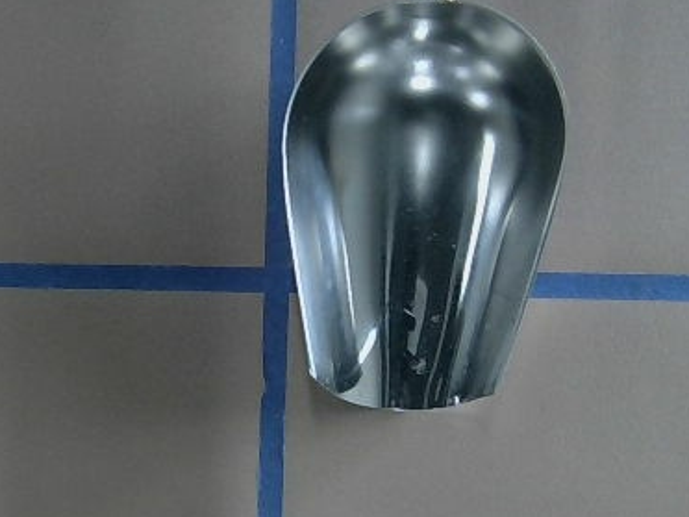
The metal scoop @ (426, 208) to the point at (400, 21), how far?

Just about 6.7 cm.

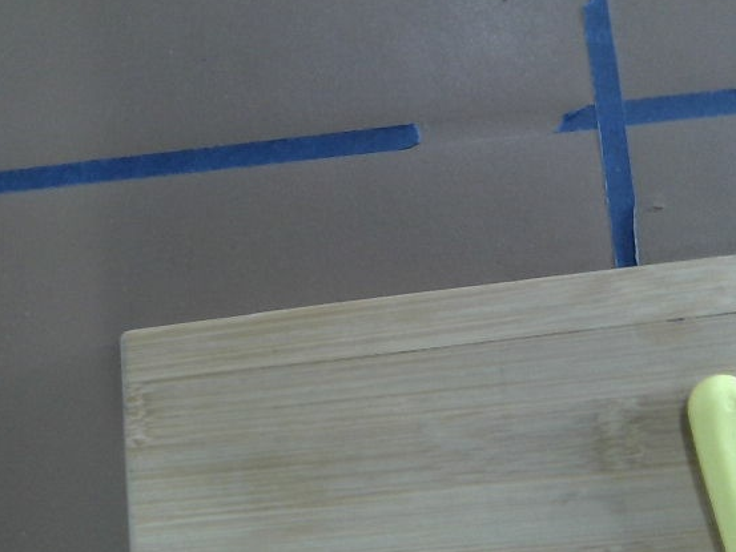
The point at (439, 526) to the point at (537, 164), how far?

Just about 13.6 cm.

